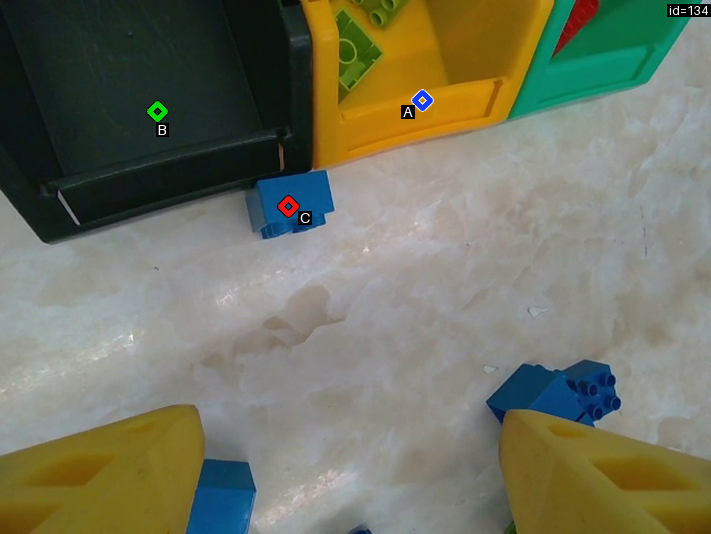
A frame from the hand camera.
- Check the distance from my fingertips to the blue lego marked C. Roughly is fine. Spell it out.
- Five inches
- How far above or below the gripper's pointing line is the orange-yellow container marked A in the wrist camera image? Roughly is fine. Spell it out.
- Two inches up
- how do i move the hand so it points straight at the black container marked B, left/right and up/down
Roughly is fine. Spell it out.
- Four inches to the left and two inches up
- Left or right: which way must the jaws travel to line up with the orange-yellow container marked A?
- Right
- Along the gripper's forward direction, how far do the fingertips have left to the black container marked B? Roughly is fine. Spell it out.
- Six inches
